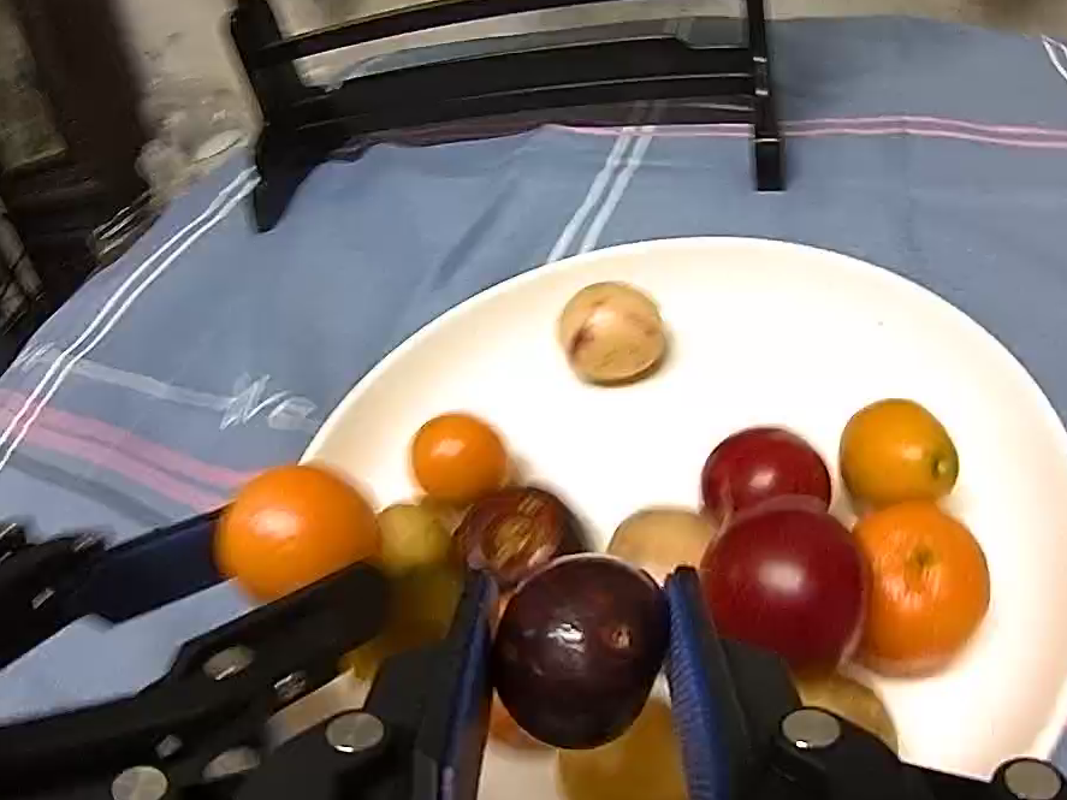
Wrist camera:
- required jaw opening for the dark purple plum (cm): 2.5
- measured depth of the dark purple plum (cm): 10.2
